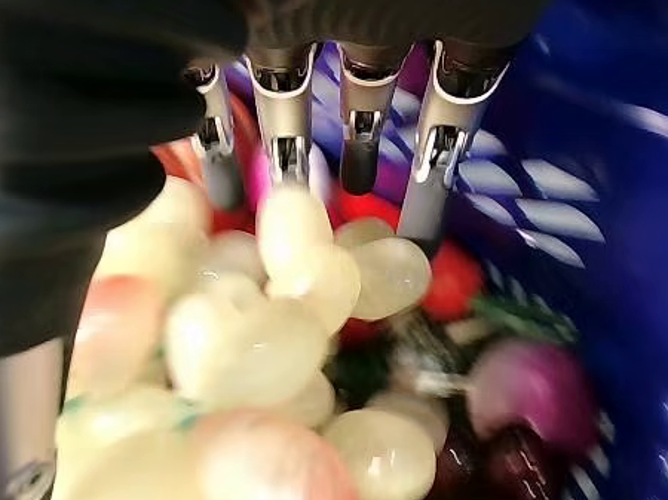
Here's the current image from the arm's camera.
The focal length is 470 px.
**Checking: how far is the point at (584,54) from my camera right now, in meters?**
0.133

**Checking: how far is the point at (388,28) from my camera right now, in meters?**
0.083

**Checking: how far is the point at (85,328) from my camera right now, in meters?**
0.106

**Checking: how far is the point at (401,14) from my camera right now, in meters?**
0.080

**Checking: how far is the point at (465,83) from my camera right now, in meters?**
0.124

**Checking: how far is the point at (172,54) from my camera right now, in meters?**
0.056

